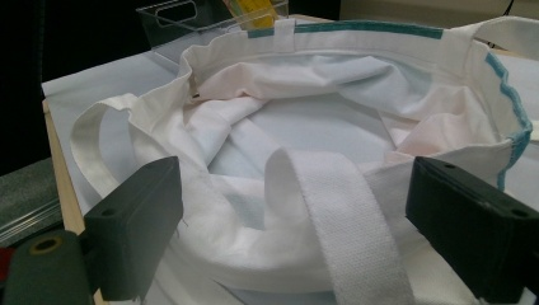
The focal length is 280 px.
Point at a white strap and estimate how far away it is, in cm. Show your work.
Location: (343, 216)
Endpoints: (319, 239), (384, 217)
Span in pixels = sqrt((384 - 319)^2 + (239 - 217)^2) = 69 px
Physical span ≈ 2.2 cm
Distance = focal length * physical span / span in pixels = 280 * 2.2 / 69 = 8.9 cm
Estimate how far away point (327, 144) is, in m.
0.254
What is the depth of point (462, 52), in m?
0.197
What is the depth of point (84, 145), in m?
0.221
